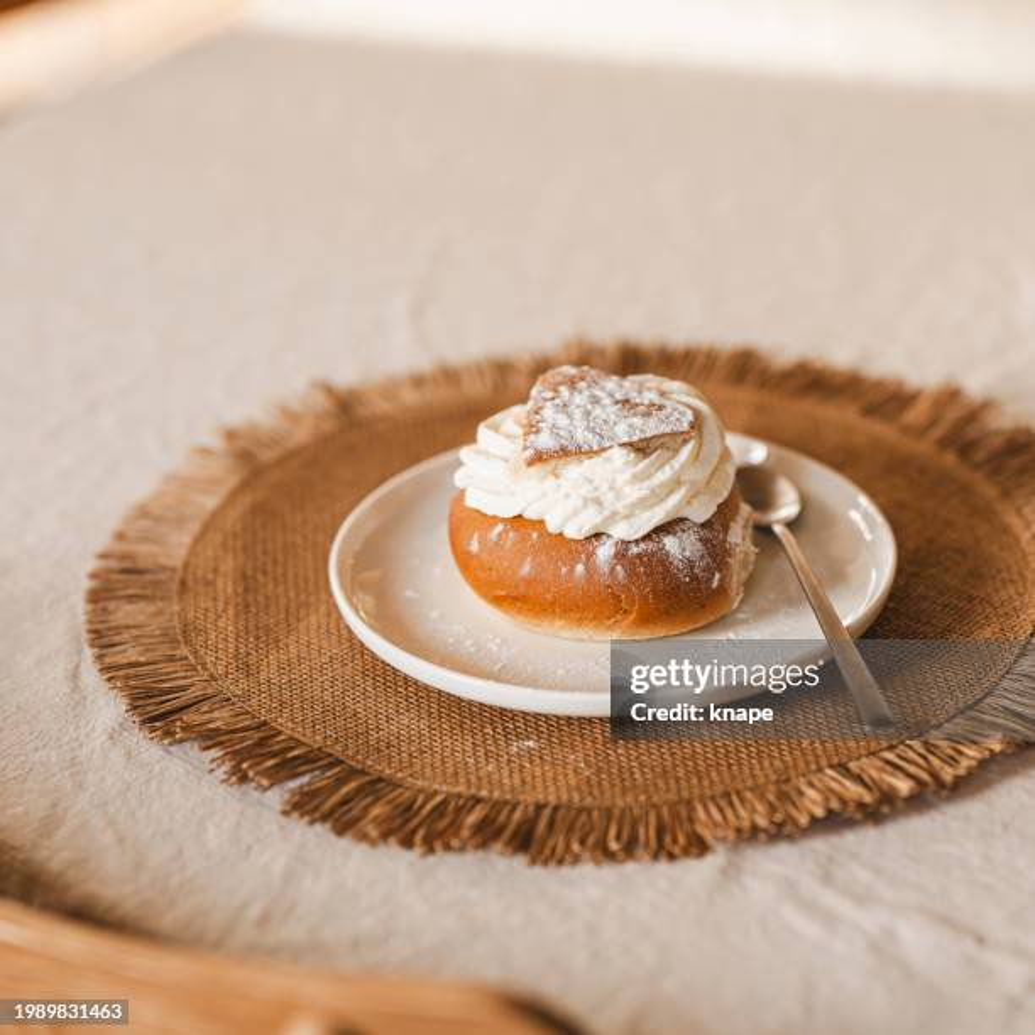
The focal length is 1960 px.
For this image, determine the depth of the silver spoon. Roughly is fine. Answer: 62 cm
Straight-line distance, the white ceramic plate near (553, 668) to the silver spoon near (775, 518)? Roughly is fine. Answer: 10 cm
Please determine how far apart the whipped cream swirl near (602, 476) and the spoon bowl near (768, 496) are. Roughly is fine. Answer: 8 cm
How far from the camera would you say the whipped cream swirl is? Roughly is fine. Answer: 57 cm
Quick one: depth of the golden brown bun? Roughly is fine. Answer: 56 cm
Find out if the white ceramic plate is farther than 30 cm from the camera Answer: yes
Range to the spoon bowl? Roughly is fine. Answer: 63 cm
